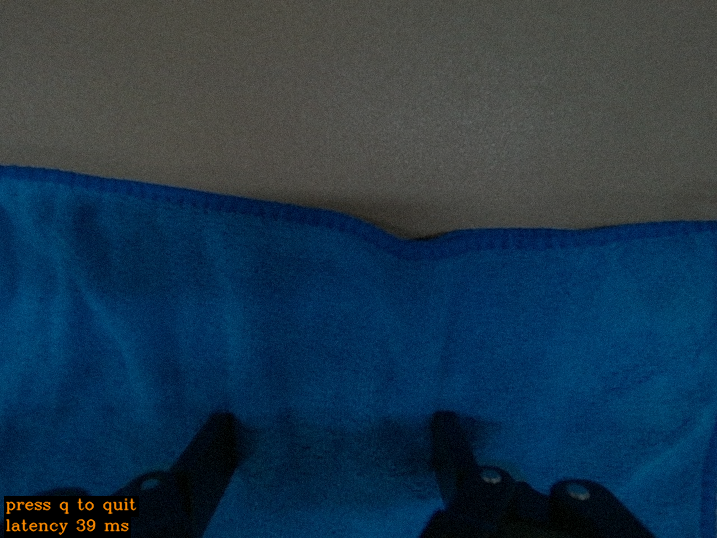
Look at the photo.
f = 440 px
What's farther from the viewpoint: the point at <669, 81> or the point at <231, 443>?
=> The point at <231, 443>
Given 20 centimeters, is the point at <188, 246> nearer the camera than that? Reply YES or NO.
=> YES
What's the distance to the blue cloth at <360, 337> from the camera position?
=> 14 centimeters
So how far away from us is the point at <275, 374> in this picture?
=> 14 centimeters
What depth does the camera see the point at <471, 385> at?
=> 14 centimeters
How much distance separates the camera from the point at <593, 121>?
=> 13 centimeters
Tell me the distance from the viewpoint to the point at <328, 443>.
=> 14 centimeters
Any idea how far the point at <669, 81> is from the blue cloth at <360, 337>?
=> 12 centimeters
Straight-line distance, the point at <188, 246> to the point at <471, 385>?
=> 10 centimeters
